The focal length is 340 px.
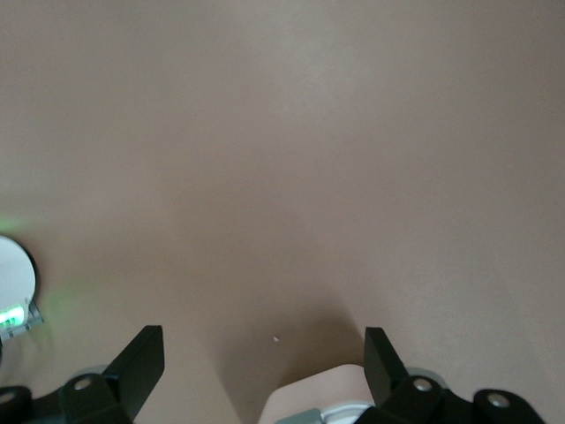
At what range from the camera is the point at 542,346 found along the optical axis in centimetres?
51.5

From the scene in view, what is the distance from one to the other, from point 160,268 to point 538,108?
62.3 cm

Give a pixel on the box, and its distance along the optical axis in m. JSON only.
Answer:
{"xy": [323, 397], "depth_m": 0.458}

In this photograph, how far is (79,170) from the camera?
0.575 metres

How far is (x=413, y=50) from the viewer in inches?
19.04

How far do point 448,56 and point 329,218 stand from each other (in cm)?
28.6

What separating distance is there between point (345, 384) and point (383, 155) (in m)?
0.333

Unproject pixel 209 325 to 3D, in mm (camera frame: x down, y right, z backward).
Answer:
(187, -129, -581)

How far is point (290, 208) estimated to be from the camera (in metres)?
0.537

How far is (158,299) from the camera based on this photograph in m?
0.588

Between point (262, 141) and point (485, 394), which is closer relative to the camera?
point (485, 394)

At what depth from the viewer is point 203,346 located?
0.588 m

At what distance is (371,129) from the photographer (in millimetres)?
505

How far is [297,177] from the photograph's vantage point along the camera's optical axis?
1.735 ft

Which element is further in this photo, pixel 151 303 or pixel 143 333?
pixel 151 303

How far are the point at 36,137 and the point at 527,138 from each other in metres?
0.772

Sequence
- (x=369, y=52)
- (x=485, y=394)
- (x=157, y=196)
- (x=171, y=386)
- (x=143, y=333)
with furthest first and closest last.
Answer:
1. (x=171, y=386)
2. (x=157, y=196)
3. (x=369, y=52)
4. (x=143, y=333)
5. (x=485, y=394)

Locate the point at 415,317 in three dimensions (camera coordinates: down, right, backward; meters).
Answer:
(0.159, 0.204, -0.534)
